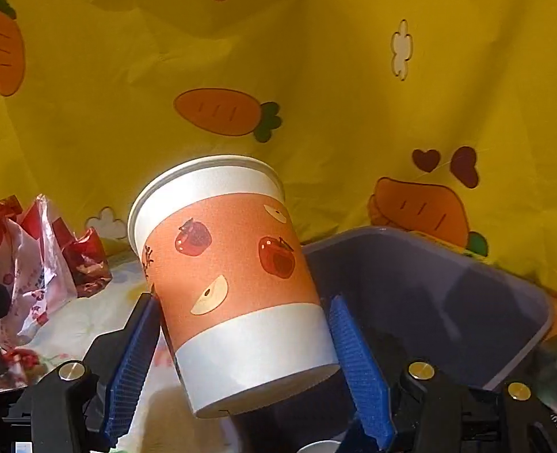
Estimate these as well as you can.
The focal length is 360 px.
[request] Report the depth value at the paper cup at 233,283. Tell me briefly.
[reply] 10.3 centimeters.
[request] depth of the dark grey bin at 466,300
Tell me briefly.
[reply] 27.4 centimeters, roughly.
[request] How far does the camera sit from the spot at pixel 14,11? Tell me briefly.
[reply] Roughly 33.9 centimeters from the viewpoint.
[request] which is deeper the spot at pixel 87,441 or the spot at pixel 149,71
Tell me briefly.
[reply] I'd go with the spot at pixel 149,71.
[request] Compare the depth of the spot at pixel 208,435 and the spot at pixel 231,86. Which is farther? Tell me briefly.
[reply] That's the spot at pixel 231,86.
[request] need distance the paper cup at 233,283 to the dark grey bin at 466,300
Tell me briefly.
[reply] 25.1 centimeters or so.
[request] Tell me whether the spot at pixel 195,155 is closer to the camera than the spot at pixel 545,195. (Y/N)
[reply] N
